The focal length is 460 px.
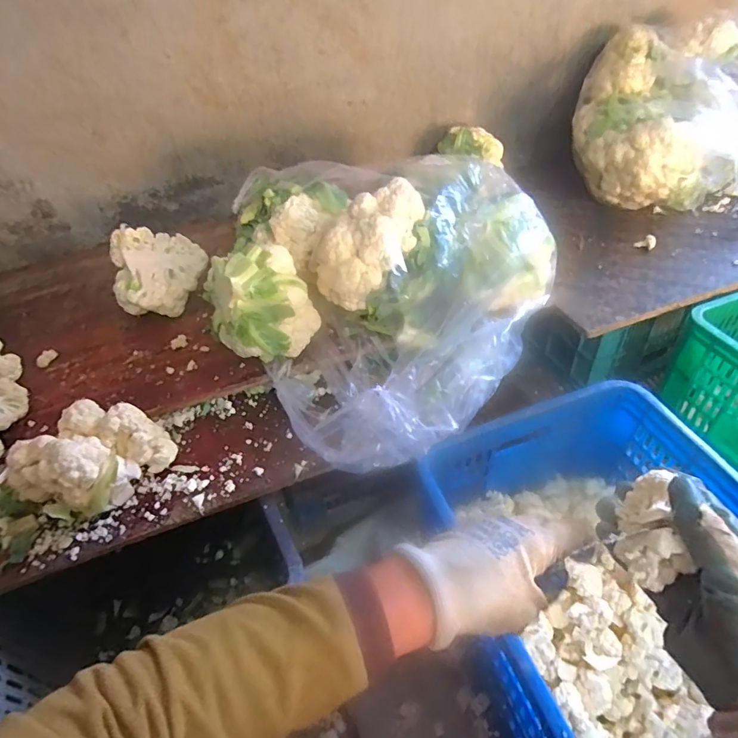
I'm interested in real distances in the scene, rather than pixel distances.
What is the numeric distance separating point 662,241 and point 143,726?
1.043 meters

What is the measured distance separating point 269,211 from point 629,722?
833mm

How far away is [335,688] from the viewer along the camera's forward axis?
27.1 cm

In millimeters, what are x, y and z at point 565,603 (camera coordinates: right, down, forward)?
(249, 297, 583)

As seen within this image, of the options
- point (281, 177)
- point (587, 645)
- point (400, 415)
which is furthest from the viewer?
point (281, 177)

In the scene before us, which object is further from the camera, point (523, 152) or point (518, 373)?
point (523, 152)

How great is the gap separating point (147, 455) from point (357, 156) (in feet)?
3.006

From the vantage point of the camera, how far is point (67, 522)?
53.6cm

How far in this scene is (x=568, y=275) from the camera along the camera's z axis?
86.8cm

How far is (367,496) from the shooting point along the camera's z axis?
32.51 inches

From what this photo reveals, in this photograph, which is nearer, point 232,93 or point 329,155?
point 232,93

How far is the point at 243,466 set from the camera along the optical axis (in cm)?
58.0

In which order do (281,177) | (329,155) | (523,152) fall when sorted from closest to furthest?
(281,177) → (329,155) → (523,152)

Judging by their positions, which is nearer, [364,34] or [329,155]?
[364,34]

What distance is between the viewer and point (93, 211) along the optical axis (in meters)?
1.004

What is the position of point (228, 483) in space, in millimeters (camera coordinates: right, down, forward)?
(-172, 141, 564)

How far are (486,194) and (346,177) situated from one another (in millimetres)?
221

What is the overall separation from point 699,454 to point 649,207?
0.655 meters

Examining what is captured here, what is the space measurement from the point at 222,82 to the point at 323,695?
1058 mm

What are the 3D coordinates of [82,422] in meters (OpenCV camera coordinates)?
(-0.336, 0.063, 0.540)

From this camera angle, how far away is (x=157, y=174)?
1.010 meters

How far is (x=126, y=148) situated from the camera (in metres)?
0.966

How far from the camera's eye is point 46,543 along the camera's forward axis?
0.527 m
